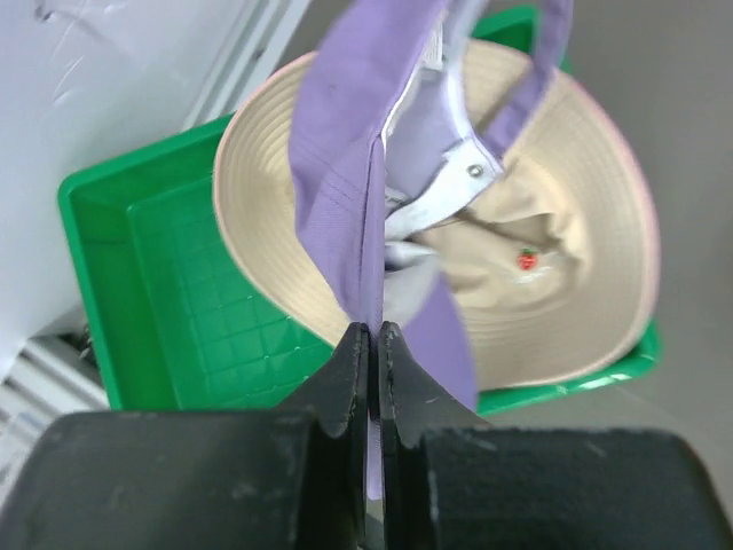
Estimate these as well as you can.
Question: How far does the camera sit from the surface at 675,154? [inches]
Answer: It's roughly 12.8 in from the lens.

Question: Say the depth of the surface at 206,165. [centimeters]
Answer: The depth is 35.5 cm.

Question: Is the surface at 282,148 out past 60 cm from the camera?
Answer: Nope

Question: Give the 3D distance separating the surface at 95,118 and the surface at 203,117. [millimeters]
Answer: Close to 100 mm.

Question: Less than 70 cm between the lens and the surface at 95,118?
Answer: Yep

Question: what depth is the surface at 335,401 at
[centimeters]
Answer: Looks like 8.2 cm.

